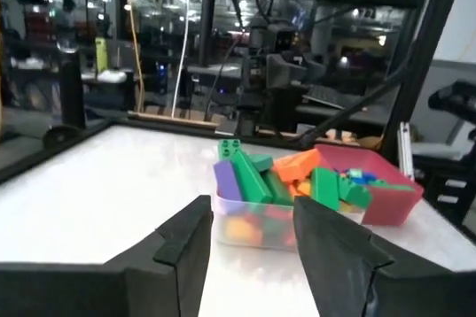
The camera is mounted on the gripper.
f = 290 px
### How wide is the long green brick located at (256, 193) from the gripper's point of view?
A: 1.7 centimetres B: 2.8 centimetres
B

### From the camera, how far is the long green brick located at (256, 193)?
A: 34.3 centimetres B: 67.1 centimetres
A

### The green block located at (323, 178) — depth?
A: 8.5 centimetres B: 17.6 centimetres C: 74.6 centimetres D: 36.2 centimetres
D

